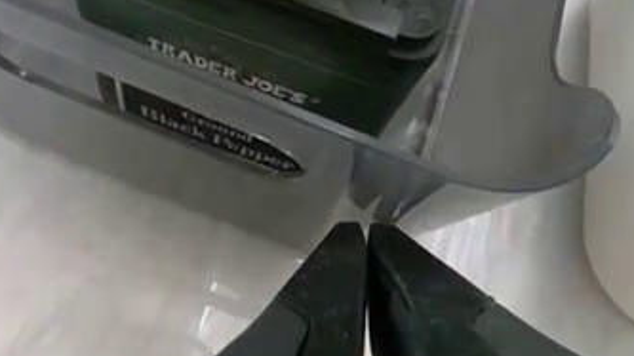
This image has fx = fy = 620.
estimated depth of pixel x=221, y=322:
0.147 meters
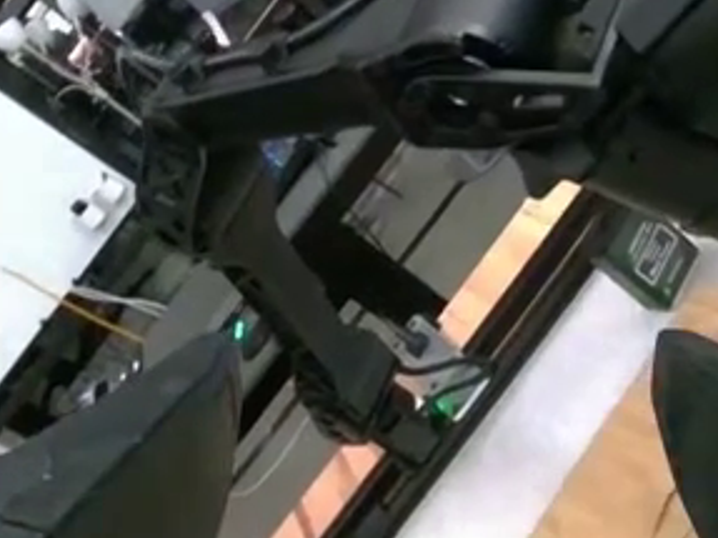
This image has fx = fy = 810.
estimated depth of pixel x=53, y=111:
3.137 meters
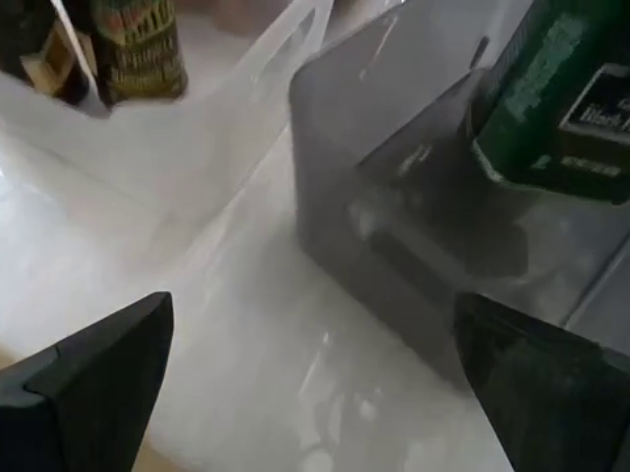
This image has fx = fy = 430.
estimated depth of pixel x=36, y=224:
0.190 meters
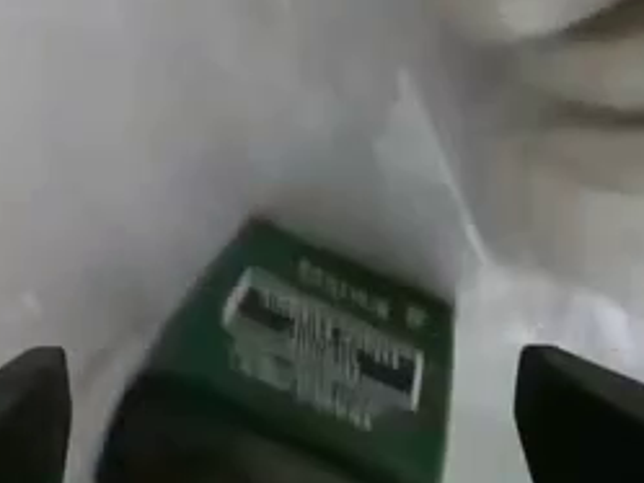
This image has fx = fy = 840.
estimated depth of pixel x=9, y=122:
0.217 meters
